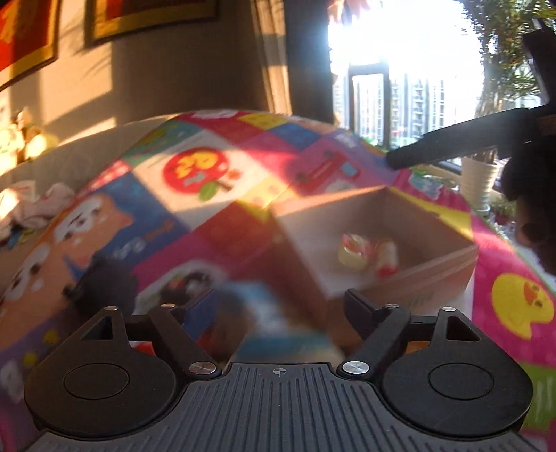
The depth of the spot at pixel [161, 217] is 0.383 meters.
The depth of the spot at pixel [382, 45] is 2.202 meters.
The depth of the spot at pixel [113, 229] is 0.337 meters.
The depth of the spot at pixel [342, 274] is 0.300 meters.
The depth of the spot at pixel [389, 34] is 2.045 meters.
The depth of the spot at pixel [320, 150] is 0.556 meters.
Relative to the camera, the spot at pixel [154, 173] sits at a depth of 0.440 meters.
The actual distance between the spot at pixel [154, 173] and the spot at pixel [320, 150] is close to 0.354 meters.
